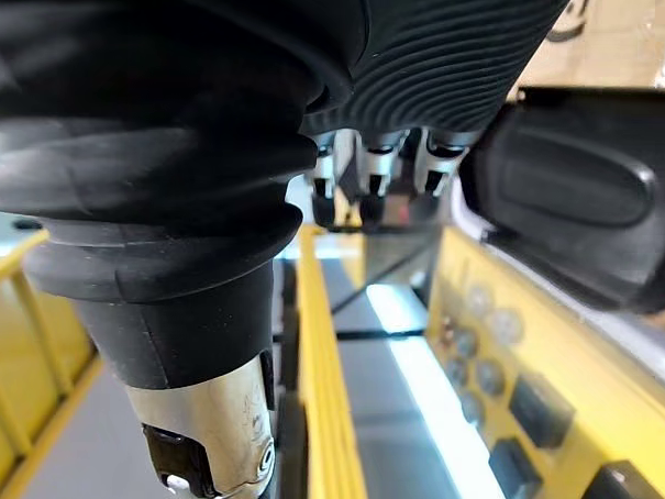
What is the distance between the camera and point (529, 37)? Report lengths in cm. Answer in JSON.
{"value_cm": 7.2}
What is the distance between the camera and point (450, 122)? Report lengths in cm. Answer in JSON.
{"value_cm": 9.8}
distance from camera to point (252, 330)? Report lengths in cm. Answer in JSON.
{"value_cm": 6.8}
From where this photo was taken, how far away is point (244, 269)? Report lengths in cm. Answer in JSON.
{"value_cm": 5.8}
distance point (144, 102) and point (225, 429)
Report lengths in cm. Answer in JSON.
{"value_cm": 6.5}
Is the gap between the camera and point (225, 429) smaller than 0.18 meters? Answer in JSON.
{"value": true}
